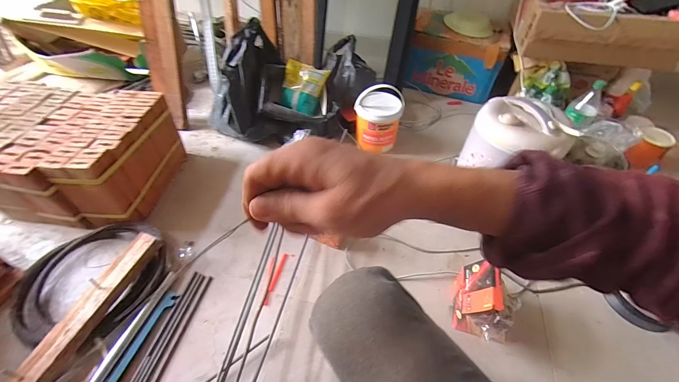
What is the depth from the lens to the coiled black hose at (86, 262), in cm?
79.6
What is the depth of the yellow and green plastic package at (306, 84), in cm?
111.1
